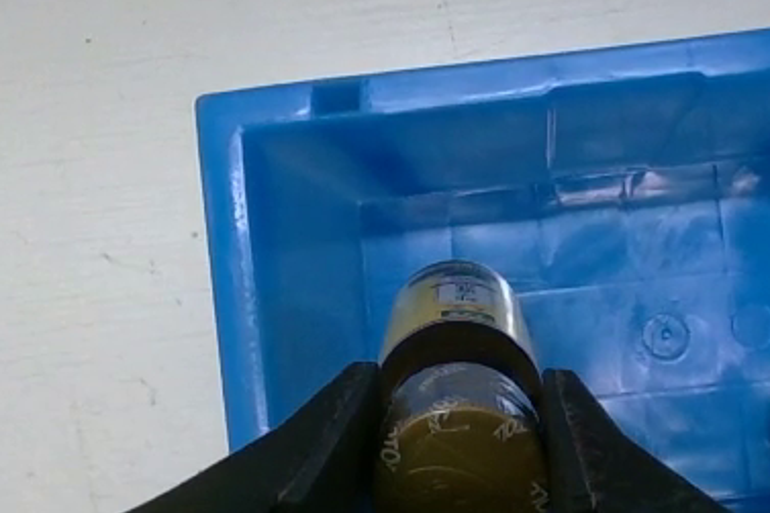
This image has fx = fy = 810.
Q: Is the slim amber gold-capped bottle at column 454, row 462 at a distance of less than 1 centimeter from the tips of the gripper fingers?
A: no
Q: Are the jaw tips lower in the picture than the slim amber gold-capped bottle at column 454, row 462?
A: no
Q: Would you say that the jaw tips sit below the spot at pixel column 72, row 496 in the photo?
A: no
